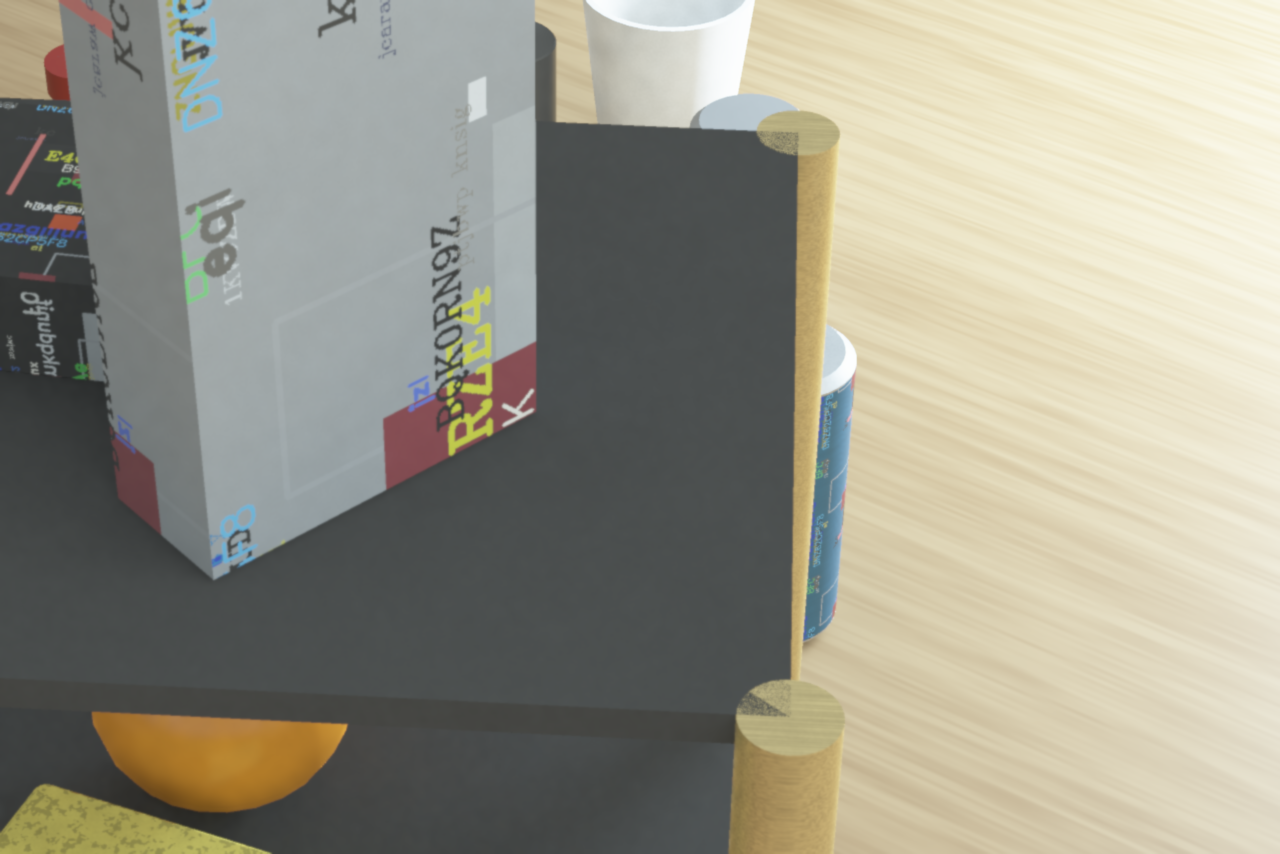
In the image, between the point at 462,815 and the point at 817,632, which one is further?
the point at 817,632

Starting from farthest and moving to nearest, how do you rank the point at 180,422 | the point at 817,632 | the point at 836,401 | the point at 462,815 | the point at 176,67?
the point at 817,632 → the point at 836,401 → the point at 462,815 → the point at 180,422 → the point at 176,67

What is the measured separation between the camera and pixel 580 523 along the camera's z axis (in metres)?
0.62

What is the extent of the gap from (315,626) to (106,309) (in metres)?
0.08

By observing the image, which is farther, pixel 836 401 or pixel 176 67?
pixel 836 401

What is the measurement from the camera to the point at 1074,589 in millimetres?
1187

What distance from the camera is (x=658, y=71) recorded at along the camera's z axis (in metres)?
1.34

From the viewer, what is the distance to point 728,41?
134.2cm

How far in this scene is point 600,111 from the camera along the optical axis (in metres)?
1.38

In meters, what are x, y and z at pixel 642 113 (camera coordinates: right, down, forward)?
(0.001, -0.149, 1.360)

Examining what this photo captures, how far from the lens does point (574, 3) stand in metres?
1.56

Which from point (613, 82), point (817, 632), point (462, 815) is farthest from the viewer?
point (613, 82)

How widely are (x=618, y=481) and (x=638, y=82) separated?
73.8 cm

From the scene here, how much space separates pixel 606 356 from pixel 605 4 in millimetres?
742

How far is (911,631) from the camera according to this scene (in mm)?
1164

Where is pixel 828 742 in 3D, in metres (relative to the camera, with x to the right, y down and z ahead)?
(0.037, 0.063, 0.568)

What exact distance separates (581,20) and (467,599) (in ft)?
3.21

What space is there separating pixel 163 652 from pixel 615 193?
0.20m

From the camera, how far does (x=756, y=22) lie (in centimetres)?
154.6

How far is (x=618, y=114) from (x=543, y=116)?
0.04 meters

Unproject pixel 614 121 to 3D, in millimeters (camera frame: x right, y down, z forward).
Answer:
(-12, -147, 1374)

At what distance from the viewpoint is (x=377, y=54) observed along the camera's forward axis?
56.0 cm
